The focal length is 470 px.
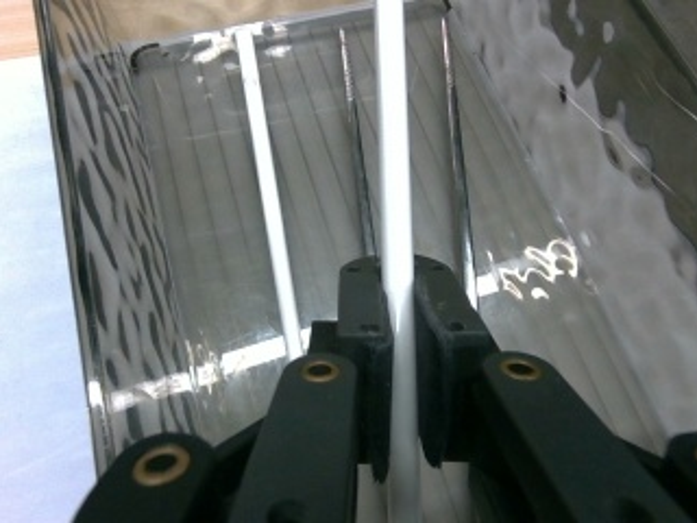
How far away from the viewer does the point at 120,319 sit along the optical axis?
10.5 cm

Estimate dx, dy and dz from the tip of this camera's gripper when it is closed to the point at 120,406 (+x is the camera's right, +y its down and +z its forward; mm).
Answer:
(-55, 21, -21)

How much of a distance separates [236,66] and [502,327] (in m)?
0.154

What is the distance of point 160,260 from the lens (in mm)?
160

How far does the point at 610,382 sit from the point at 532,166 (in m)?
0.087

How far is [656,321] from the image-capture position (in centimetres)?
15.0

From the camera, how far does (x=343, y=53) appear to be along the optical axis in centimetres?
21.1

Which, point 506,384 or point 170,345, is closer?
point 506,384

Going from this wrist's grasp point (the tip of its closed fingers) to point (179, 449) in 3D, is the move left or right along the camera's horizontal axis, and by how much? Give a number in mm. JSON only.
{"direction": "left", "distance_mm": 31}

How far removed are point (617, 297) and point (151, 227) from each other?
0.537ft

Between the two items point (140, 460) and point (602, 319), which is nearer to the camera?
point (140, 460)

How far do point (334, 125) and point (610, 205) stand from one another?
10.9 centimetres

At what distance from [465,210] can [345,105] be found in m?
0.068

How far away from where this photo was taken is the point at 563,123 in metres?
0.168

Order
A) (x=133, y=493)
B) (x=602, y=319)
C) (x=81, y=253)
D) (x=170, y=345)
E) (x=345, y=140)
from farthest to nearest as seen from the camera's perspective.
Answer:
(x=345, y=140) > (x=602, y=319) > (x=170, y=345) > (x=81, y=253) > (x=133, y=493)

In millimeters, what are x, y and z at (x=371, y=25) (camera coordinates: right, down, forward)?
(11, -109, 218)

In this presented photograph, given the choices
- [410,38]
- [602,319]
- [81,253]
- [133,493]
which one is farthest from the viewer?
[410,38]

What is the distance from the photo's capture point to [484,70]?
0.680 feet

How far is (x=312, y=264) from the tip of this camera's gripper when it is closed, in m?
0.065

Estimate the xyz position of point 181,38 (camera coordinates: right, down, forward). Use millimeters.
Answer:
(-73, -98, 206)

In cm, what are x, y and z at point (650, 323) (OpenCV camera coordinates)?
(9.9, 2.0, 15.3)

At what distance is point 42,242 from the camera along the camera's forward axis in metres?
0.172

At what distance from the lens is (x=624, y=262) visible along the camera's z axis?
15.7 cm

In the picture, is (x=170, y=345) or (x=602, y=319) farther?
(x=602, y=319)

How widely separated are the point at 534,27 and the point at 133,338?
16.7 cm

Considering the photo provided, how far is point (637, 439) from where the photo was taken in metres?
0.158

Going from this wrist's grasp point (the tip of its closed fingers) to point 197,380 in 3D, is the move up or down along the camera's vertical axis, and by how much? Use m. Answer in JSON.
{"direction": "down", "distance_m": 0.032}
